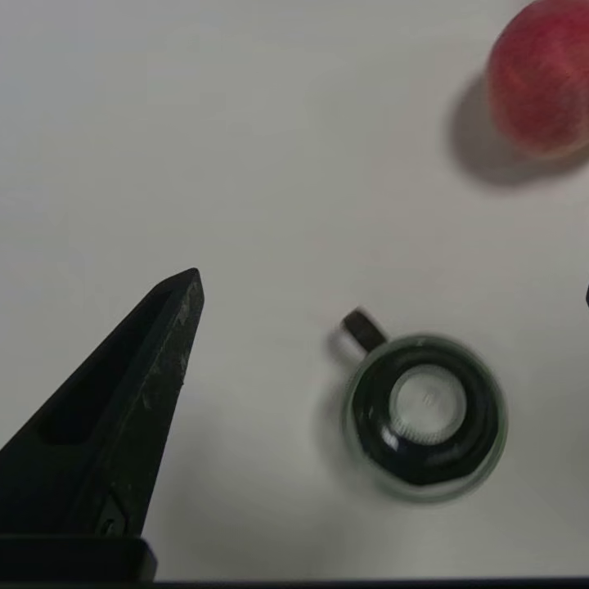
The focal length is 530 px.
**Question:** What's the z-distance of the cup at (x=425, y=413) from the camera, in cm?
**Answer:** I'd estimate 24cm.

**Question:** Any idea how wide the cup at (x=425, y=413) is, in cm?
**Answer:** I'd estimate 7cm.

